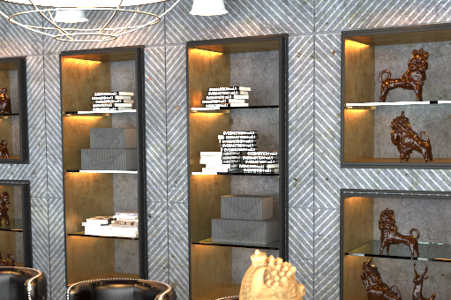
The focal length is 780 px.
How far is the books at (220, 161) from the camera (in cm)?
552.5
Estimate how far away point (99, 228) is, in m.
6.109
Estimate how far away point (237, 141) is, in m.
5.457
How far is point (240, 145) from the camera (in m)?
5.422
